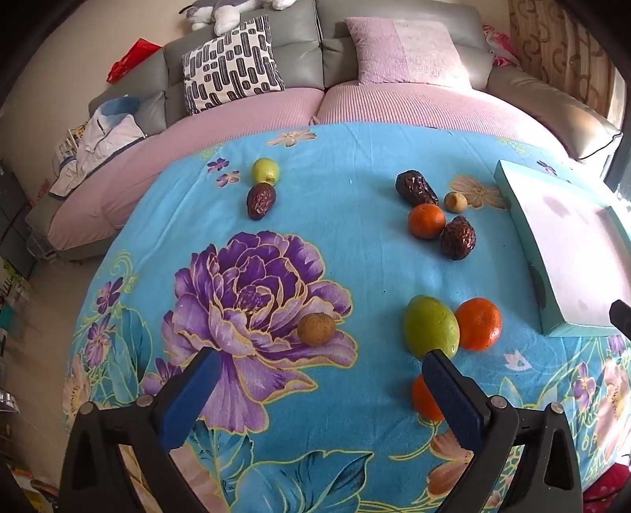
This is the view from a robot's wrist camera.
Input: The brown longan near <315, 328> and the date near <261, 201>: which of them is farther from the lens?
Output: Comparing how far the brown longan near <315, 328> and the date near <261, 201> are from the camera, the farther is the date.
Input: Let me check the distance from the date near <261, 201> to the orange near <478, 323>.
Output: In the real scene, the date near <261, 201> and the orange near <478, 323> are separated by 9.3 inches, point to point.
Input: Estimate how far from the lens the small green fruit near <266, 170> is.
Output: The depth of the small green fruit near <266, 170> is 11.1 inches.
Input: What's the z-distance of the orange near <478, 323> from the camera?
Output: The z-distance from the camera to the orange near <478, 323> is 5.4 inches.
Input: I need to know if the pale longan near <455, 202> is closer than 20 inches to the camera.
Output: yep
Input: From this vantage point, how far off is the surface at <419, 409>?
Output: Seen from the camera, the surface at <419, 409> lies at a depth of 4.9 inches.
